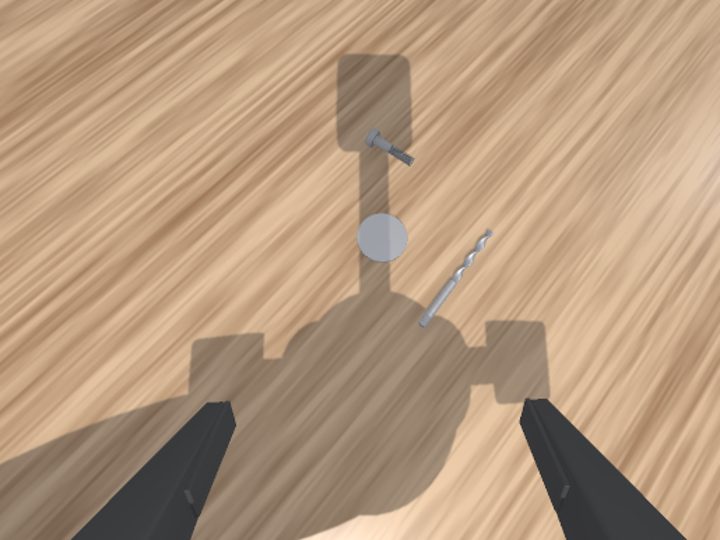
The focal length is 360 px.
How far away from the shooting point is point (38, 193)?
18.6 centimetres

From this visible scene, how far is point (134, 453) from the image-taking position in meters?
0.16

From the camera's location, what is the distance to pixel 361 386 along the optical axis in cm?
17.0

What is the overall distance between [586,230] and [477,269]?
66mm

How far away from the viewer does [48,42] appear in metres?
0.20

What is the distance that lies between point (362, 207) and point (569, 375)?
0.436 ft

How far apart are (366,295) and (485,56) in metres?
0.16

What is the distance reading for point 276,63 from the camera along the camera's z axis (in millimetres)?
205

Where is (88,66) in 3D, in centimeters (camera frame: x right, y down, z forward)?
(-14.0, -10.6, 20.1)

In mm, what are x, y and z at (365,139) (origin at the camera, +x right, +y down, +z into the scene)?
(4, -71, 197)

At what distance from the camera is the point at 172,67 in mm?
202

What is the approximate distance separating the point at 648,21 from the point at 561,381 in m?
0.24

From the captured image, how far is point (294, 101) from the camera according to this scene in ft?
0.66

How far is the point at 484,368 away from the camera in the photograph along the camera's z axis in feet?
0.57
